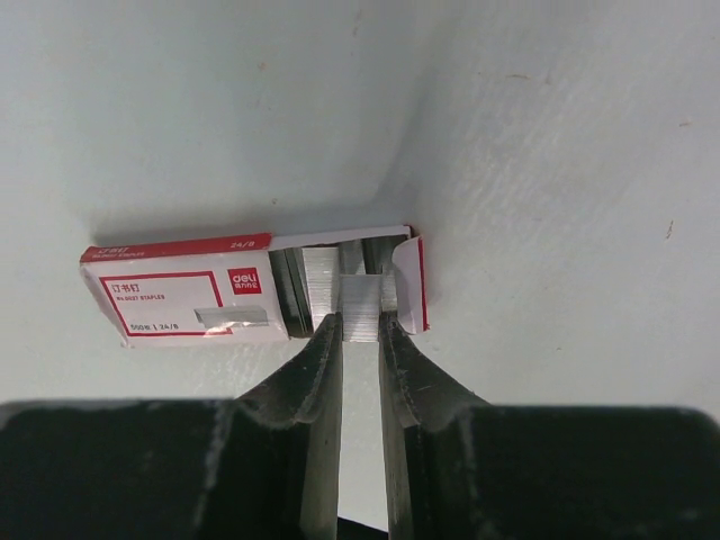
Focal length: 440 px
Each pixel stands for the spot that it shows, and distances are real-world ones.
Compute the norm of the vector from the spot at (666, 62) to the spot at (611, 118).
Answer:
0.7 in
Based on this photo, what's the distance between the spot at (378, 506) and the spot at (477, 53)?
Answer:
8.7 in
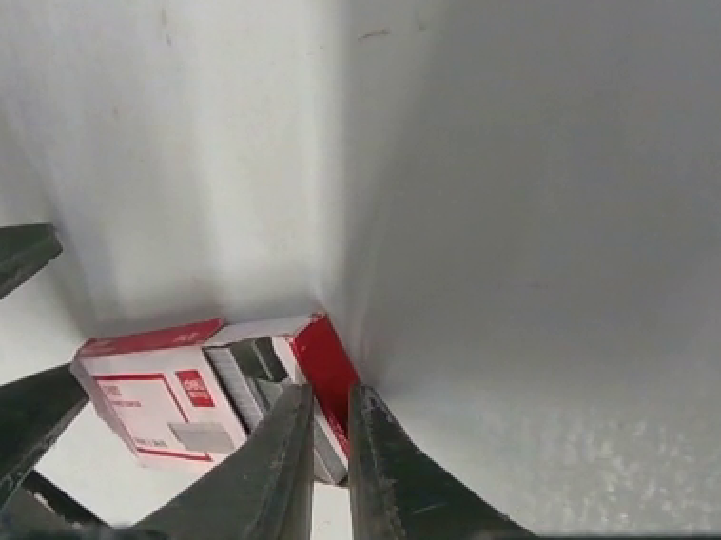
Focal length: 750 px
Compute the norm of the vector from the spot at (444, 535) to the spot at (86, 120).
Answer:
5.3 in
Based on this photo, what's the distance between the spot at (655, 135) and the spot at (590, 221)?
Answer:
0.6 in
